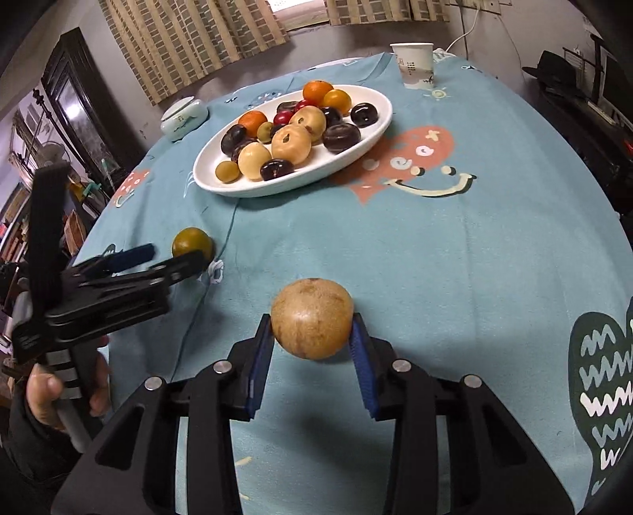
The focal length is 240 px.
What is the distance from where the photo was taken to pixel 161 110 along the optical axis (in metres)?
1.085

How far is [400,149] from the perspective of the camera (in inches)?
8.65

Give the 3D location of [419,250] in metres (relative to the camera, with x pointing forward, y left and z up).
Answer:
(0.150, -0.070, 0.006)

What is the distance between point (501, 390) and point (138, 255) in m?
0.306

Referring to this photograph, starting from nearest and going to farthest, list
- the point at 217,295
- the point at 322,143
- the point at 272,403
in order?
the point at 272,403
the point at 217,295
the point at 322,143

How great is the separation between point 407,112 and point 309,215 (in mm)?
207

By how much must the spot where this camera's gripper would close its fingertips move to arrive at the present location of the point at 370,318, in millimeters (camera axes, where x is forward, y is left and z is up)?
(10, -33, 1)

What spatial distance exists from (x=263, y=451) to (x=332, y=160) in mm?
212

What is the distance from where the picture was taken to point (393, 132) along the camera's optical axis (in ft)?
0.784

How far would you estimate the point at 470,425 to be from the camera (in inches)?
1.77

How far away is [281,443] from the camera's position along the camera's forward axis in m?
0.110

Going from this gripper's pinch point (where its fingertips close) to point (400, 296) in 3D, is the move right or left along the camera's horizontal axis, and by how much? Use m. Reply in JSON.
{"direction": "right", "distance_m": 0.052}

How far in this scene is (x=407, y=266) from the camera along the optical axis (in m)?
0.148

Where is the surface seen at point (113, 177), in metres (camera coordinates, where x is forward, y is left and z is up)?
(1.251, 1.453, 0.591)

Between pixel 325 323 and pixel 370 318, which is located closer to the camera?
pixel 325 323

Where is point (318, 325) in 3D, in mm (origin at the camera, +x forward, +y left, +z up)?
(101, -2, -28)

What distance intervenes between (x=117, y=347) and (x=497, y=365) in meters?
0.327

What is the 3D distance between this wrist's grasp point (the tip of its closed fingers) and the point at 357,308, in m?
0.031

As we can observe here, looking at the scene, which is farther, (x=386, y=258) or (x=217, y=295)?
(x=217, y=295)

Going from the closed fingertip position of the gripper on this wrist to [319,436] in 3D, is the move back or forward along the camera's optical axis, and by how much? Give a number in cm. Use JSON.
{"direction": "back", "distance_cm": 2.1}

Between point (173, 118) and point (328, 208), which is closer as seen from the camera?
point (328, 208)

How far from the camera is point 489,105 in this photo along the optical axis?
0.697 feet

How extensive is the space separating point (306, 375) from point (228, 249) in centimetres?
13.2

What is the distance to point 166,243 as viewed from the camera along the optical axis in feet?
0.828

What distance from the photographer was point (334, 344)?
0.104 meters

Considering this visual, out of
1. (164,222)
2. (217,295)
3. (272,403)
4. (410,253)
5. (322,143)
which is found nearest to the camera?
(272,403)

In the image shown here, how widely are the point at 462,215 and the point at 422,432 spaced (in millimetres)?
153
